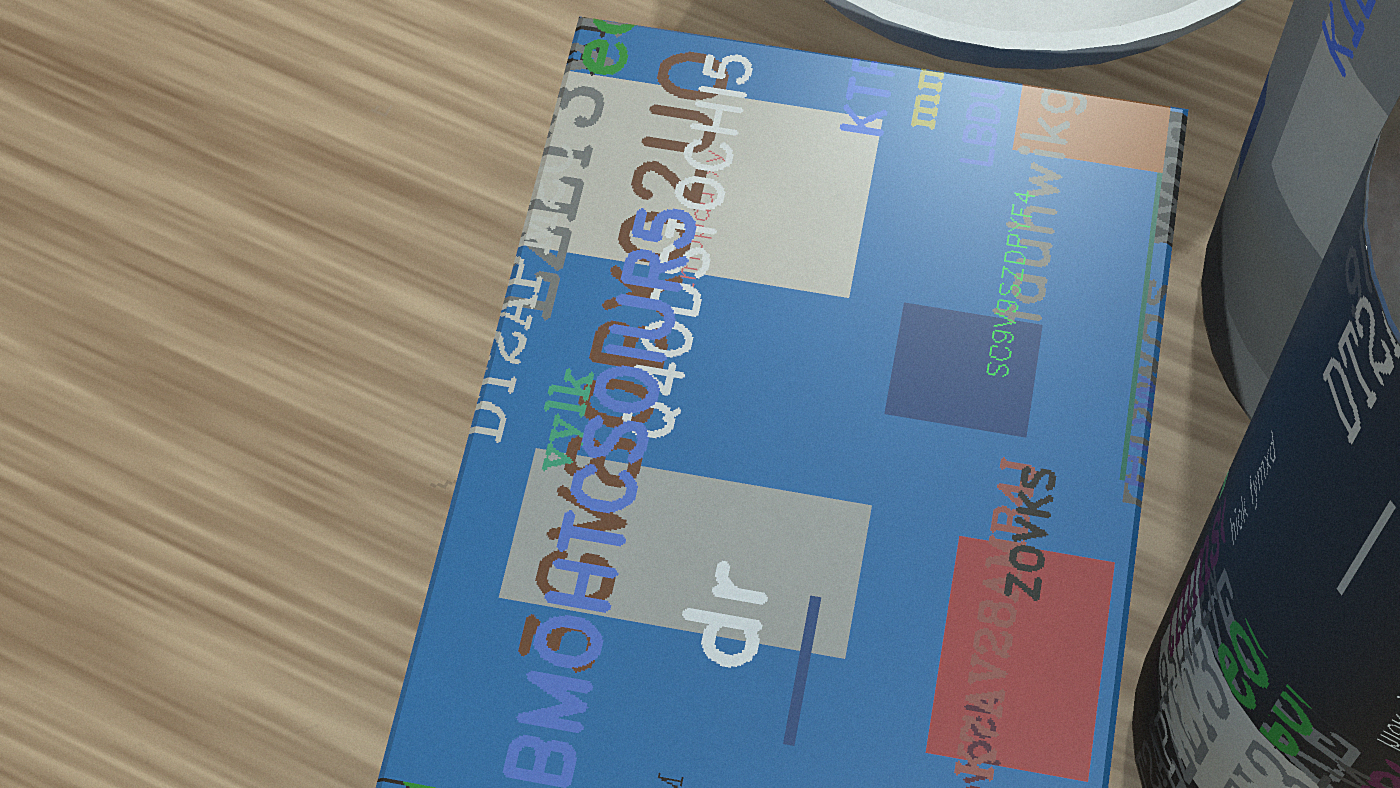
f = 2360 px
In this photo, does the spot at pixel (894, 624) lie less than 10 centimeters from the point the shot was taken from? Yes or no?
No.
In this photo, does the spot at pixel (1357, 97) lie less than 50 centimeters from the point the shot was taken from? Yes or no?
Yes.
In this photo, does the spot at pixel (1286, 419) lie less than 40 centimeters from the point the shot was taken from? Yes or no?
Yes.
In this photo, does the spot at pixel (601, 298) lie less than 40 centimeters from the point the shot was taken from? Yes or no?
Yes.
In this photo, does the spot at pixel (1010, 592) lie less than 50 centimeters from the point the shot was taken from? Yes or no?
Yes.
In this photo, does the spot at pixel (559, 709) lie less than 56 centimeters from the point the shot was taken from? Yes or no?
Yes.
